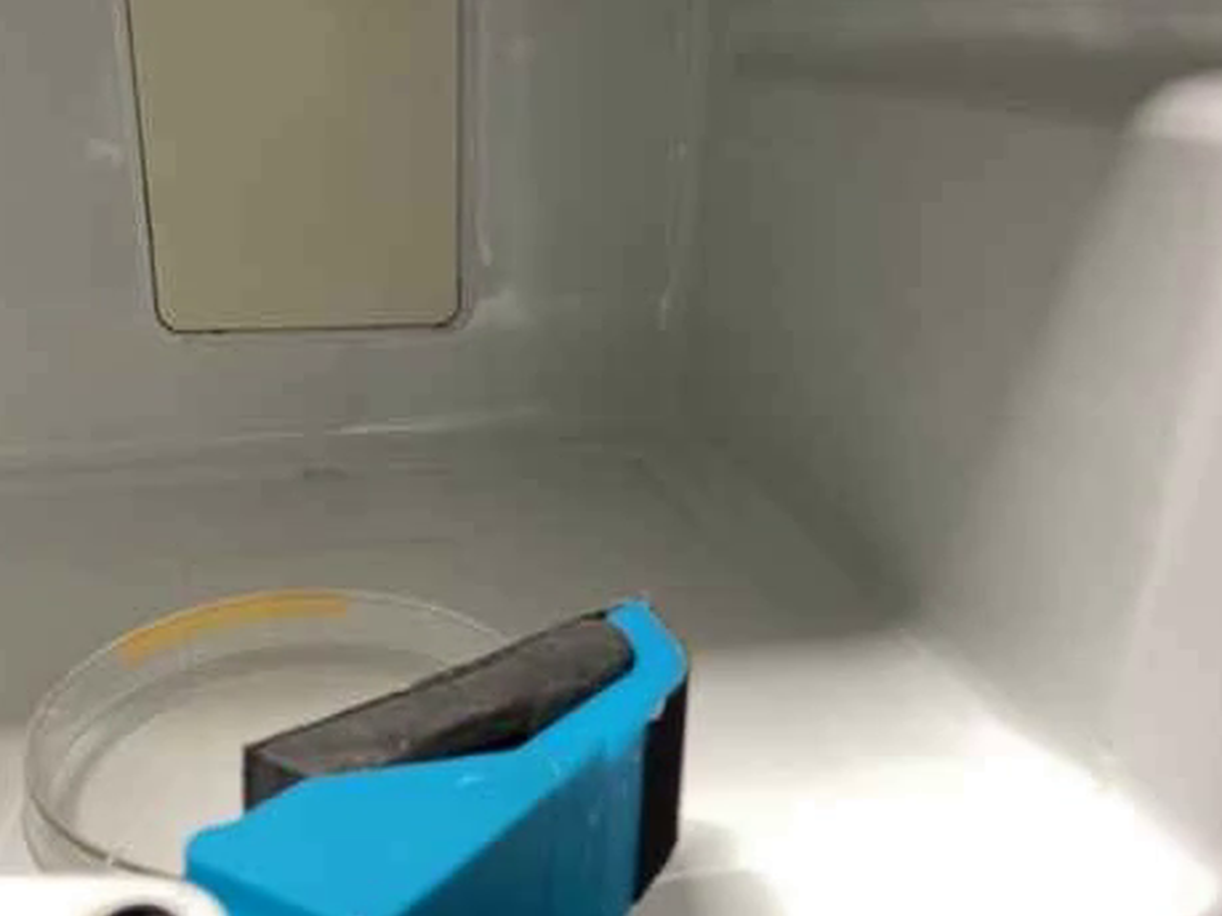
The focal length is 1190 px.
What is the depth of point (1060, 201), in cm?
25.4
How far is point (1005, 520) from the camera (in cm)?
27.8
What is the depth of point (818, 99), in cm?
35.8
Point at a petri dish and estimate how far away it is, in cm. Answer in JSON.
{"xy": [131, 754], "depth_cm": 24.3}
